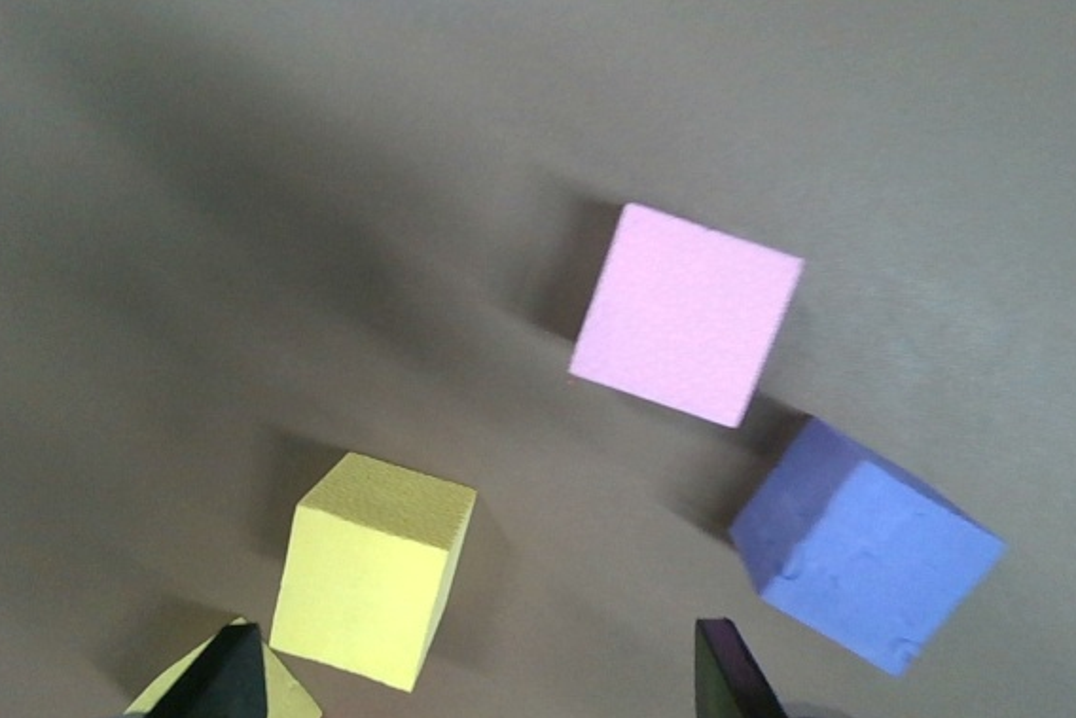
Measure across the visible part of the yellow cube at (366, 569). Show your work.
True size ≈ 8.4 cm
Edge pixels: (337, 667), (397, 466)
Size in the image = √((397 − 337)² + (667 − 466)²) = 210 px
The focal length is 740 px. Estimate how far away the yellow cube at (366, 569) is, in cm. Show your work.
Depth = focal length × true size / size in the image = 740 × 8.4 / 210 = 29.6 cm
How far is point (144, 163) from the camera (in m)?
0.31
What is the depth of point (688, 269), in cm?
23.6
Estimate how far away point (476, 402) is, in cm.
31.8
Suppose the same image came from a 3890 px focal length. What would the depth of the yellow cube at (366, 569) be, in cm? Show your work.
Depth = focal length × true size / size in the image = 3890 × 8.4 / 210 = 155.6 cm
